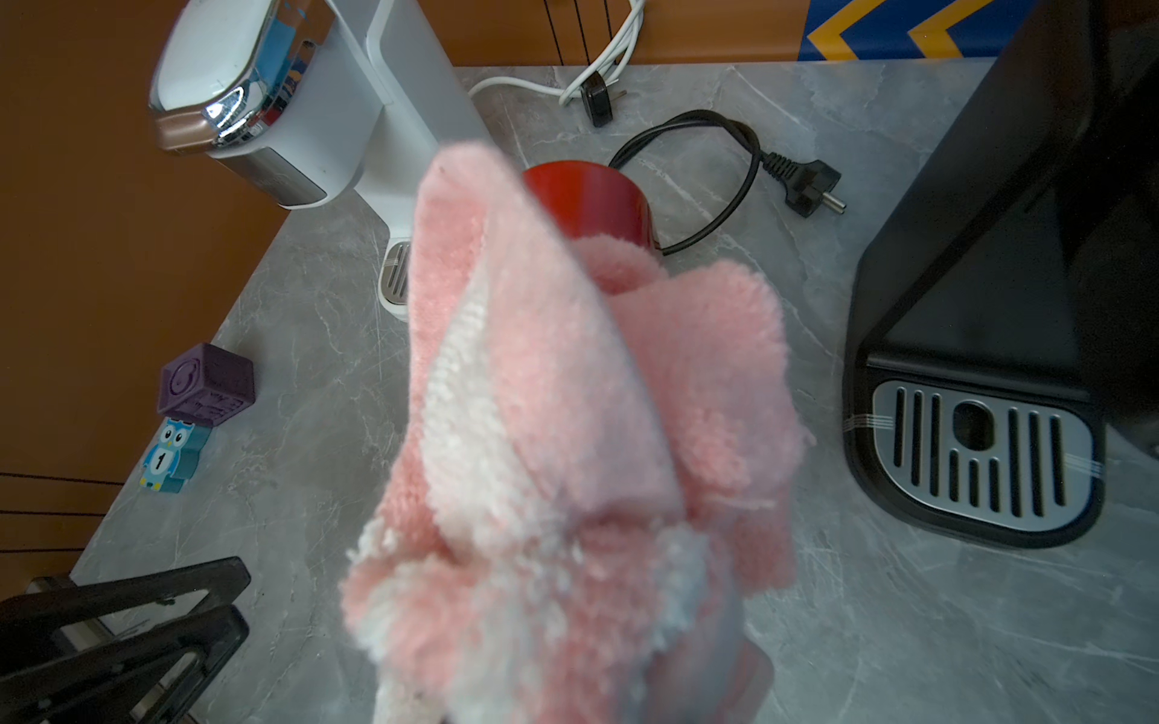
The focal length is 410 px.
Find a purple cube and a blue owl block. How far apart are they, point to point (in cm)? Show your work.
Purple cube: pixel (207, 381), depth ≈ 40.9 cm
Blue owl block: pixel (171, 461), depth ≈ 42.7 cm
Difference in the image plane ≈ 9.7 cm
Depth difference = 42.7 - 40.9 = 1.8 cm
Distance = √(difference in the image plane² + depth difference²) = √(9.7² + 1.8²) = 9.9 cm
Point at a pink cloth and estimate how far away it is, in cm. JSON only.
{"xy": [573, 534], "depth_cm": 5.0}
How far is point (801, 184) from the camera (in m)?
0.329
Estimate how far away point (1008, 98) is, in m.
0.163
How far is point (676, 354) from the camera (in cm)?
6.2
